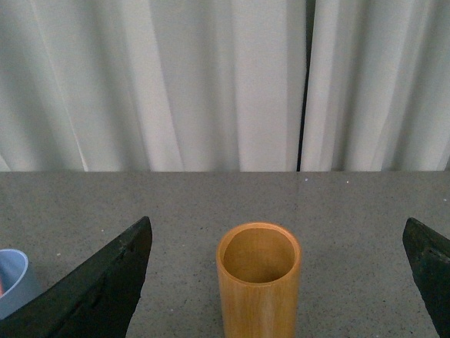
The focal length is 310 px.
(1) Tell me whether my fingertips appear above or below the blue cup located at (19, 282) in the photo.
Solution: above
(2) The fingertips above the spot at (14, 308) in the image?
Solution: yes
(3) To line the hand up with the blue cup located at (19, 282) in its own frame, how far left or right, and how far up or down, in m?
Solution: 0.239 m to the left and 0.194 m down
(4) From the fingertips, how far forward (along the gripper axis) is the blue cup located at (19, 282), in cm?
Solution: 12.7 cm
